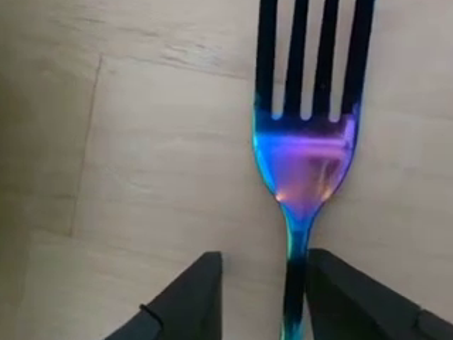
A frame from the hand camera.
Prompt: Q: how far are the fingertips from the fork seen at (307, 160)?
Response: 2.8 cm

